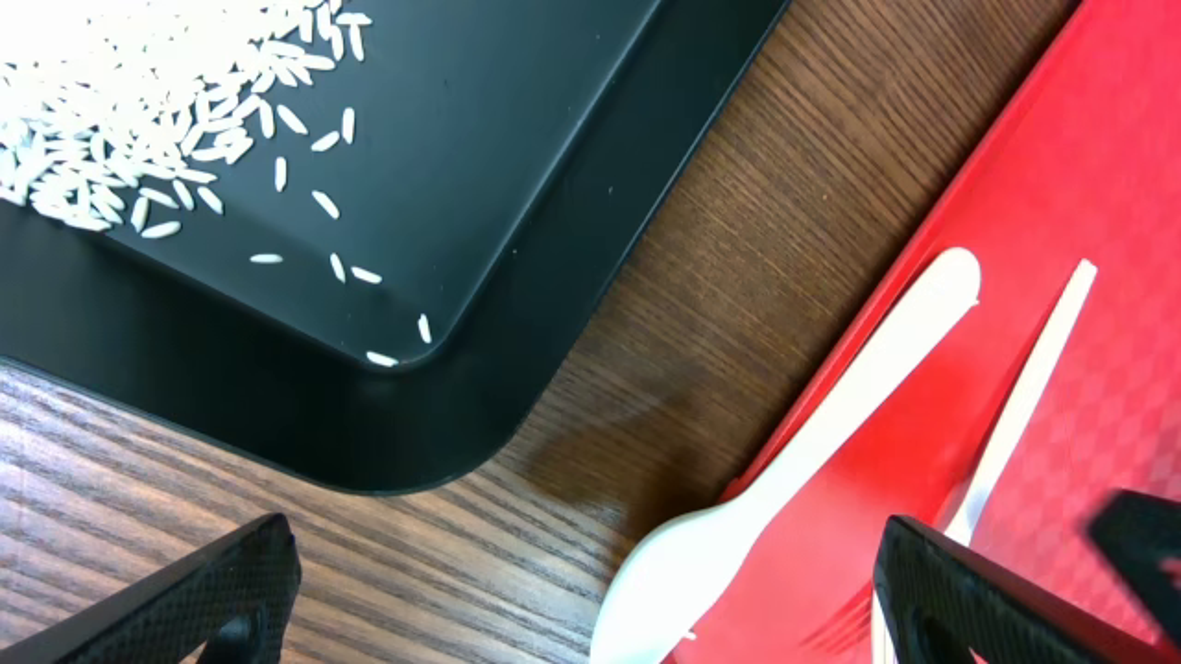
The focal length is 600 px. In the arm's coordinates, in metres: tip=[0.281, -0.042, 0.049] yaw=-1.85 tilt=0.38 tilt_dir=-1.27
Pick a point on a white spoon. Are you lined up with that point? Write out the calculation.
White spoon: at (678, 570)
Going straight down, the gripper lands at: (511, 407)
Offset right in the picture ≈ 0.035 m
Offset up in the picture ≈ -0.037 m
Picture right, in the arm's axes = (cos(yaw), sin(yaw)) = (cos(-1.85), sin(-1.85)) = (-0.276, -0.961)
Picture up, in the arm's axes = (-sin(yaw), cos(yaw)) = (0.961, -0.276)
Move = offset right × picture right + offset up × picture up = 0.035 × (-0.276, -0.961) + (-0.037) × (0.961, -0.276) = (-0.045, -0.023) m
Target = tip + move = (0.281, -0.042) + (-0.045, -0.023) = (0.236, -0.065) m
Length of the move = √((-0.045)² + (-0.023)²) = 0.051 m
Lined up (within 0.02 m)? 0.051 ≥ 0.02, so no
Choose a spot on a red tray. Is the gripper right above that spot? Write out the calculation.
Red tray: at (1063, 194)
Going straight down, the gripper lands at: (511, 407)
Offset right in the picture ≈ 0.178 m
Offset up in the picture ≈ 0.054 m
Picture right, in the arm's axes = (cos(yaw), sin(yaw)) = (cos(-1.85), sin(-1.85)) = (-0.276, -0.961)
Picture up, in the arm's axes = (-sin(yaw), cos(yaw)) = (0.961, -0.276)
Move = offset right × picture right + offset up × picture up = 0.178 × (-0.276, -0.961) + 0.054 × (0.961, -0.276) = (0.003, -0.186) m
Target = tip + move = (0.281, -0.042) + (0.003, -0.186) = (0.284, -0.228) m
Length of the move = √(0.003² + (-0.186)²) = 0.186 m
Lined up (within 0.02 m)? 0.186 ≥ 0.02, so no
